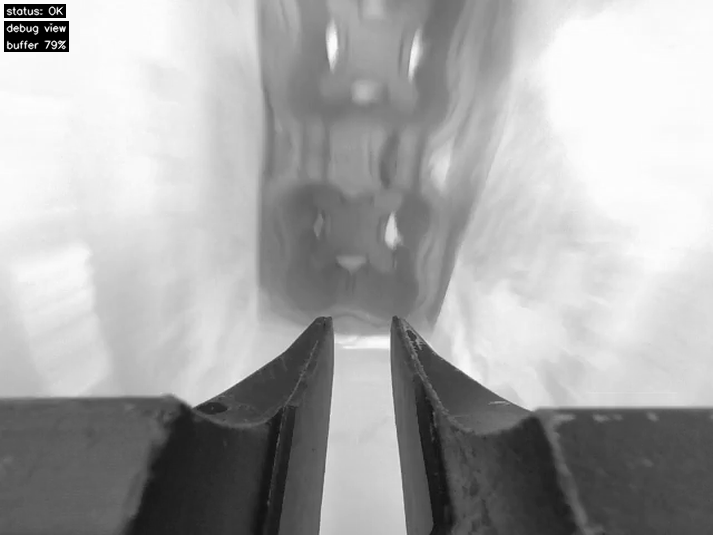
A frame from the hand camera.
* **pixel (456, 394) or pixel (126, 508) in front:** Pixel (126, 508).
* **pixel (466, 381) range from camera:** 9 cm.
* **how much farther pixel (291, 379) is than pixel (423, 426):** 2 cm.
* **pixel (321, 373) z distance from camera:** 11 cm.
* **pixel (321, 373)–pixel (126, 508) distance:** 8 cm.
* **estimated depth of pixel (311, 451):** 9 cm.
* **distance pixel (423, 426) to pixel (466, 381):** 2 cm.
